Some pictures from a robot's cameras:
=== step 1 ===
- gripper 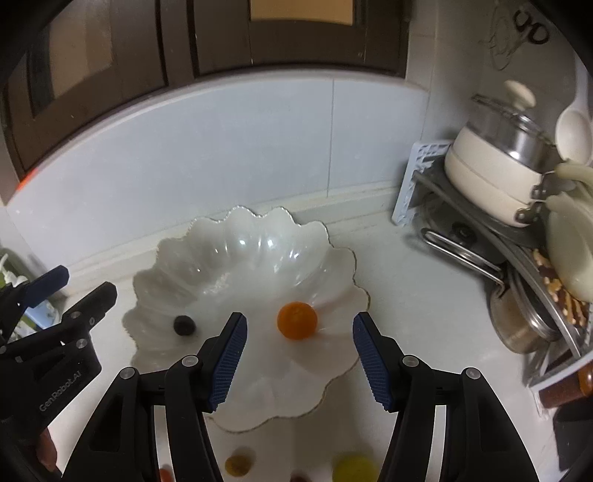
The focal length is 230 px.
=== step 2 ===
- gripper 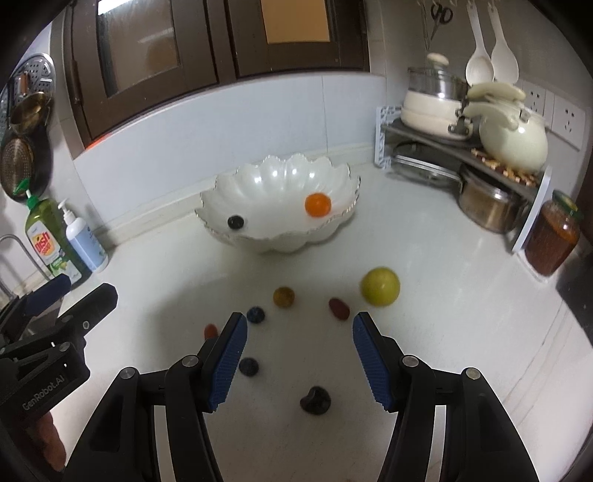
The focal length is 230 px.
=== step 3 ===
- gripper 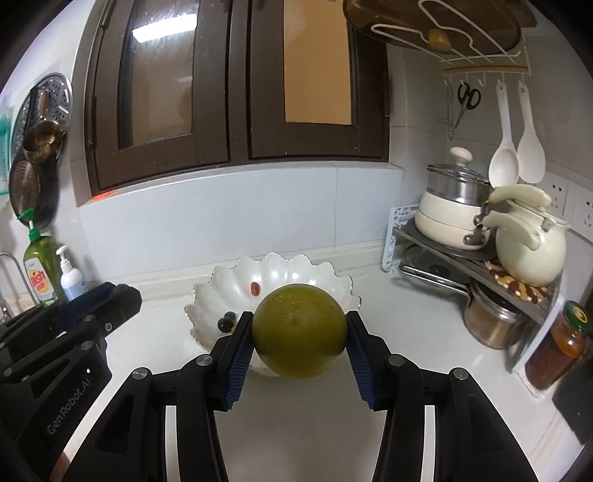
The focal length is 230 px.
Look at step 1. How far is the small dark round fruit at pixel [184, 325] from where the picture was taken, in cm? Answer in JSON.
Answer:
{"answer_cm": 24.8}
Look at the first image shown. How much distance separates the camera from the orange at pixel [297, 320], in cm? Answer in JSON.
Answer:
{"answer_cm": 24.3}
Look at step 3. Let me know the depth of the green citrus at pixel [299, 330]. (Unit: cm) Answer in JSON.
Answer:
{"answer_cm": 9.2}
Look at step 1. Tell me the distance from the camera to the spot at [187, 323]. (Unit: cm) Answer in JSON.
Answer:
{"answer_cm": 25.1}
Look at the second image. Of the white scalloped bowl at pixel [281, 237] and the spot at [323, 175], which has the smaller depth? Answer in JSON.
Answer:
{"answer": "white scalloped bowl at pixel [281, 237]"}
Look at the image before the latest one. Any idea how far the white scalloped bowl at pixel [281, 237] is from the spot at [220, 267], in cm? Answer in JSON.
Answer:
{"answer_cm": 13.1}
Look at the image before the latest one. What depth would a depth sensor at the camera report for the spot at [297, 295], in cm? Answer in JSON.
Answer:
{"answer_cm": 29.5}
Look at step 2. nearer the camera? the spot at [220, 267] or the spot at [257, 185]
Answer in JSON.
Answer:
{"answer": "spot at [220, 267]"}
